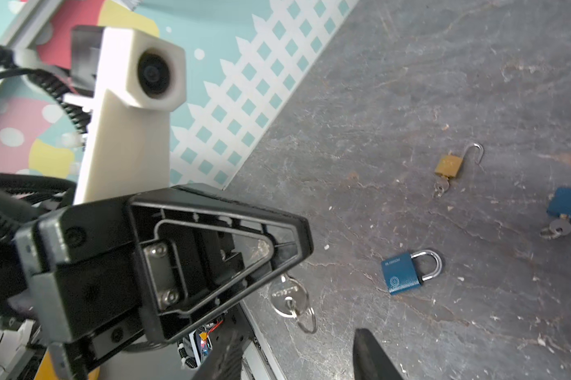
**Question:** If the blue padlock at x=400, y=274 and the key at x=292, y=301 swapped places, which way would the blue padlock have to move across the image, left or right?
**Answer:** Left.

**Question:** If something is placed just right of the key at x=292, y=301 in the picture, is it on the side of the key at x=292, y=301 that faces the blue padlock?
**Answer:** Yes.

